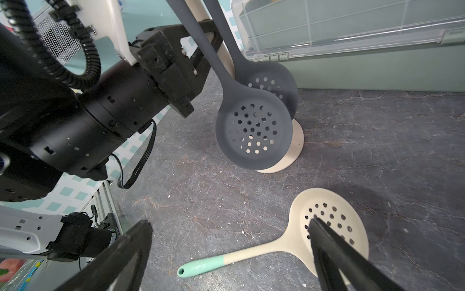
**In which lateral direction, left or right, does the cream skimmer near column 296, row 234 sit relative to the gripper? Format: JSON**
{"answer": "right"}

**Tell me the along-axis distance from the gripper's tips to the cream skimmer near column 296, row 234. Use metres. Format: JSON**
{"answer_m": 0.100}

